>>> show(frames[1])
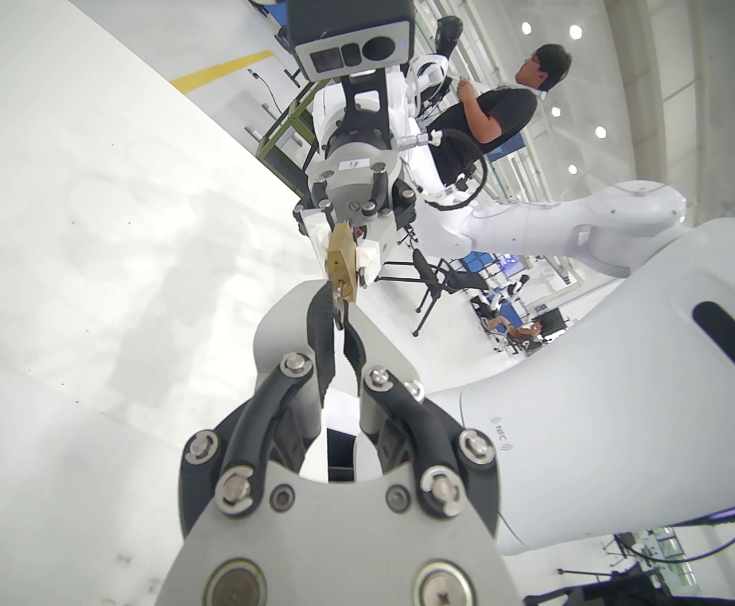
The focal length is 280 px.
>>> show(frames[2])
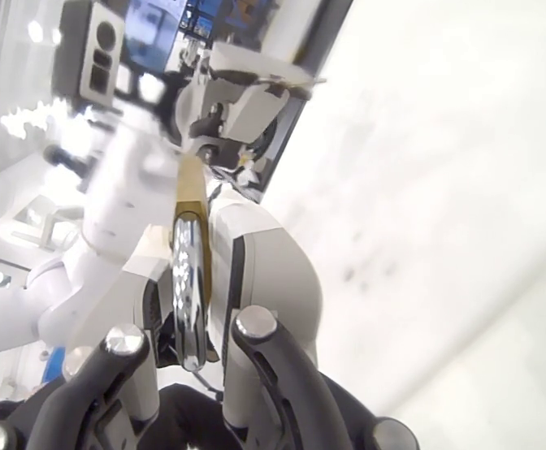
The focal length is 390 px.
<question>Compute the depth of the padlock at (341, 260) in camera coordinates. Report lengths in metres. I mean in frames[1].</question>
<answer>0.13m</answer>
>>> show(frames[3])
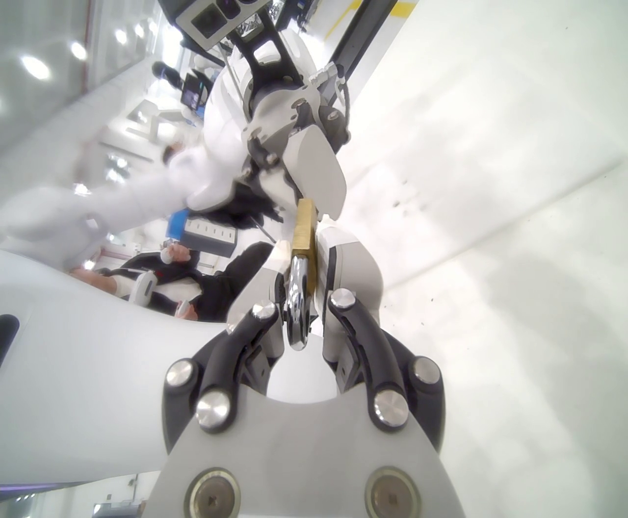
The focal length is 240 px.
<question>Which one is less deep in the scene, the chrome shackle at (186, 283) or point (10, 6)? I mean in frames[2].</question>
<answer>the chrome shackle at (186, 283)</answer>
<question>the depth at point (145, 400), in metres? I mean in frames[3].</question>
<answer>0.27m</answer>
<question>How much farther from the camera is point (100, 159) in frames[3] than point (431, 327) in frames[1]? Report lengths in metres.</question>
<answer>1.09m</answer>
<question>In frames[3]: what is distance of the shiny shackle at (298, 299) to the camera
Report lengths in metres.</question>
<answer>0.09m</answer>
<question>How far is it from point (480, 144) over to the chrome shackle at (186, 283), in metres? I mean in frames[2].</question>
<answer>0.22m</answer>
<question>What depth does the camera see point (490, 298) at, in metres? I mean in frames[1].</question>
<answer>4.81m</answer>
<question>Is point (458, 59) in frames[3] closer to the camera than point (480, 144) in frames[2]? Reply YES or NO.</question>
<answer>NO</answer>
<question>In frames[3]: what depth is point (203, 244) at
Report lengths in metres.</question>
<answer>3.28m</answer>
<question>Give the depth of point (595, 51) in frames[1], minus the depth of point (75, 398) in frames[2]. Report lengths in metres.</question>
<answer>3.33m</answer>
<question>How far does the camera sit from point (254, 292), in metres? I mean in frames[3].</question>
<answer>0.10m</answer>
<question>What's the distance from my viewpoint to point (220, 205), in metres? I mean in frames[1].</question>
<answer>0.41m</answer>
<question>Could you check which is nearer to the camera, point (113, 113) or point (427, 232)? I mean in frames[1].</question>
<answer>point (113, 113)</answer>
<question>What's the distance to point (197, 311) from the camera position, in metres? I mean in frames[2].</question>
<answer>0.11m</answer>
